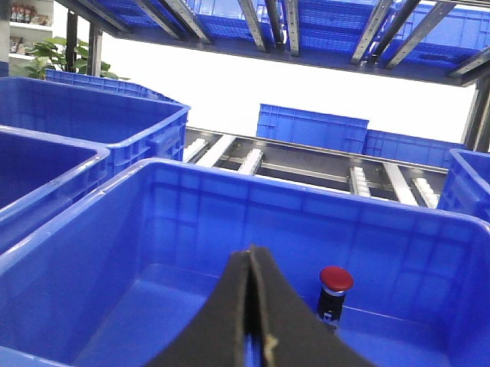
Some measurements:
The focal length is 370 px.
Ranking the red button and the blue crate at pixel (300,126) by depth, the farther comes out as the blue crate.
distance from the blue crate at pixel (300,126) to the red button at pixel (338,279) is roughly 30 inches
